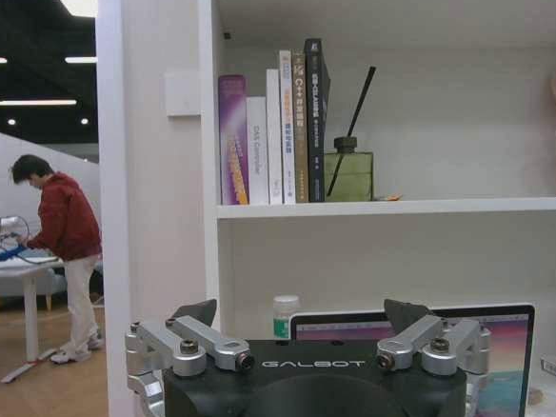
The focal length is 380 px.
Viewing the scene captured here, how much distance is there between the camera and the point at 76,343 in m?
2.735

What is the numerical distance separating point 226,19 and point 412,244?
56.2 cm

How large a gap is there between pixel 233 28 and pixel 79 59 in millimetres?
6100

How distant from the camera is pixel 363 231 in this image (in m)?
0.777

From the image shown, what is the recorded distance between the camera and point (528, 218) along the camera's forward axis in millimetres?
791

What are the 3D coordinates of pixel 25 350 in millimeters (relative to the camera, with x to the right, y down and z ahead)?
(-2078, 1171, 3044)

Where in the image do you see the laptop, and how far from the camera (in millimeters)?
[509,368], 453 millimeters

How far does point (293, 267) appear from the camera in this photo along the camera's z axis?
770 millimetres

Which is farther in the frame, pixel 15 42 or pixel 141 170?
pixel 15 42

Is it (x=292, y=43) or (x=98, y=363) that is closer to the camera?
(x=292, y=43)

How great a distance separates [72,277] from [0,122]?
431.7cm

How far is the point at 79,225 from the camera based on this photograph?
8.468 ft

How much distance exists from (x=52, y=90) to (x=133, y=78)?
635.2 cm

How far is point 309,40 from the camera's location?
591 mm

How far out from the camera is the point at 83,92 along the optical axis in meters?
5.977

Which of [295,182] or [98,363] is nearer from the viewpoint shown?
[295,182]

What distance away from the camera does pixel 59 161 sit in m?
5.422

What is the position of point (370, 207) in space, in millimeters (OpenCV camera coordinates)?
(132, -2, 531)
